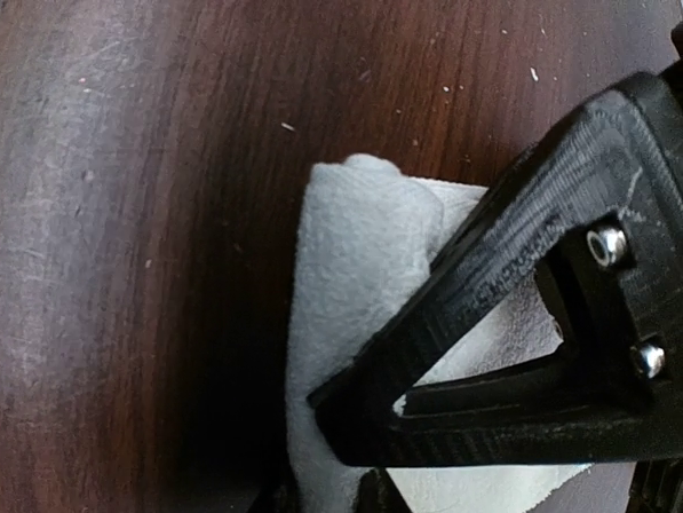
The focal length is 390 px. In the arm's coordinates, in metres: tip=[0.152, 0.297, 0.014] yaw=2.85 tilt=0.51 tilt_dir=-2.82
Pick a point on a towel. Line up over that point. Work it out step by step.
Towel: at (374, 226)
Going straight down, the gripper lands at: (328, 480)
Gap right in the image ≈ 0.001 m
Gap up in the image ≈ 0.065 m
Image right, in the arm's axes = (cos(yaw), sin(yaw)) = (cos(2.85), sin(2.85)) = (-0.958, 0.287)
Image up, in the arm's axes = (-sin(yaw), cos(yaw)) = (-0.287, -0.958)
Move = gap right × image right + gap up × image up = 0.001 × (-0.958, 0.287) + 0.065 × (-0.287, -0.958) = (-0.020, -0.062) m
New position = tip + move = (0.152, 0.297) + (-0.020, -0.062) = (0.132, 0.235) m
Distance to move = √((-0.020)² + (-0.062)²) = 0.065 m
Lined up to begin with (within 0.02 m)? 0.065 ≥ 0.02, so no
